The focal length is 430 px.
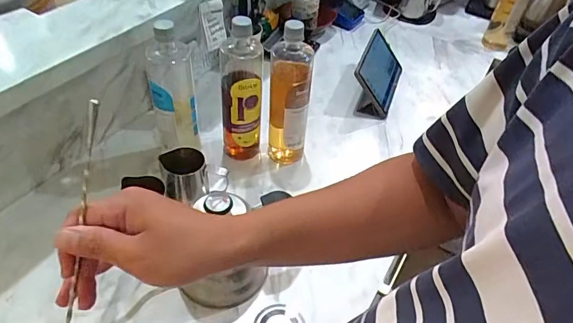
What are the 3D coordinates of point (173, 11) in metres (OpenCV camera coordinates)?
(-0.186, -0.249, 0.705)

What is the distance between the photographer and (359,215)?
1.249ft

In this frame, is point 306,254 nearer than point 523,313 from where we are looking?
No

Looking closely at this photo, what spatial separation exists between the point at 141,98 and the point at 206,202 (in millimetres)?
372

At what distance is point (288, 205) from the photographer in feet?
1.210

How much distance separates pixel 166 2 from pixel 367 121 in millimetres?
460

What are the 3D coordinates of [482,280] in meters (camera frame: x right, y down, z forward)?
(0.100, 0.060, 0.214)

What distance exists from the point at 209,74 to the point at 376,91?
15.39 inches

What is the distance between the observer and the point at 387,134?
888 millimetres

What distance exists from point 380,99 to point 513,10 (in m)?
0.498

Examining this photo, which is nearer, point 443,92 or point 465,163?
point 465,163

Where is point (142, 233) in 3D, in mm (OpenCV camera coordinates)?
(-104, 52, 314)

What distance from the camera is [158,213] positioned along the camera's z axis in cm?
32.7

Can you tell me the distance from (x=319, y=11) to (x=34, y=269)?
87.6cm

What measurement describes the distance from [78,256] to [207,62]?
72.1cm

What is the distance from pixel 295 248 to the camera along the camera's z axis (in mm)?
363

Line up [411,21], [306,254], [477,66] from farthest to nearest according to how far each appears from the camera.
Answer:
[411,21]
[477,66]
[306,254]

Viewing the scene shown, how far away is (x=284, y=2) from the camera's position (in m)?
1.095

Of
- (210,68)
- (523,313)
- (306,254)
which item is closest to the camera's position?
(523,313)

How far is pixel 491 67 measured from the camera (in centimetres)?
110.3

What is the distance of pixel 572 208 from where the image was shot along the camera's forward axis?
7.11 inches

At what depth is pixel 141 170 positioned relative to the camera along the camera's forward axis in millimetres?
797

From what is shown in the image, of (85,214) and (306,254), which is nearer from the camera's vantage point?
(85,214)
